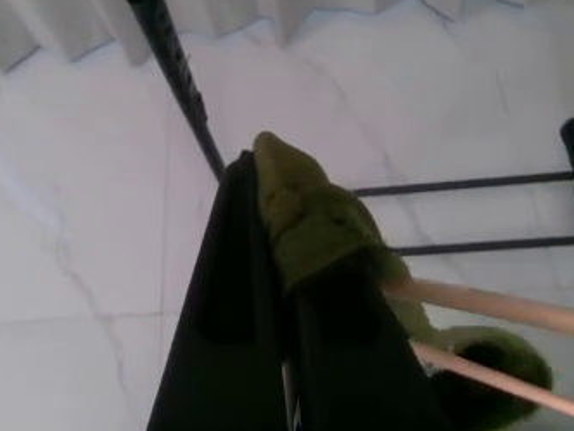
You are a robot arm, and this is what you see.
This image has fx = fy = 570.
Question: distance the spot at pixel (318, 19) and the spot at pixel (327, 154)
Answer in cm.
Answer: ~41.2 centimetres

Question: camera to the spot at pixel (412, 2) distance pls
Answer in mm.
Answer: The depth is 1479 millimetres.

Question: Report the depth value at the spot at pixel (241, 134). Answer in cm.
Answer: Around 138.3 centimetres.

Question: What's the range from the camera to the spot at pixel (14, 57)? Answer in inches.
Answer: I'd say 59.5 inches.

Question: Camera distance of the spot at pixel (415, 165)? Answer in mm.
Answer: That's 1308 millimetres.

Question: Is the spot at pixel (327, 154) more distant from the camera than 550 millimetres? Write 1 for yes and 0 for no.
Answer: 1

